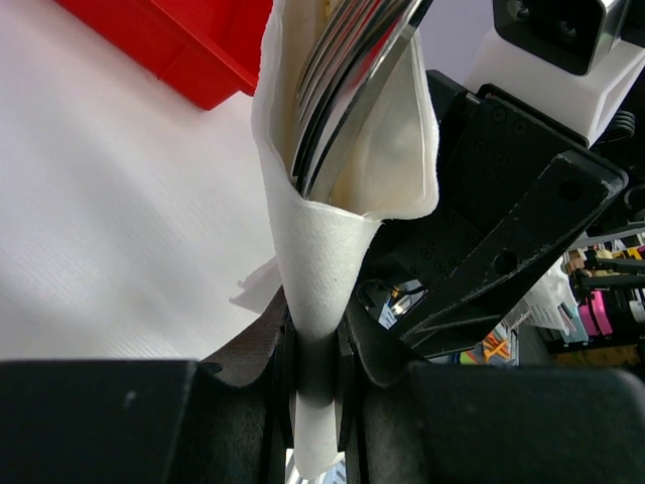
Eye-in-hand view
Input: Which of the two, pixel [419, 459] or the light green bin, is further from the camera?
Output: No light green bin in view.
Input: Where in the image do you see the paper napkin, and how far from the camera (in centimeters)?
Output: [323, 252], 9 cm
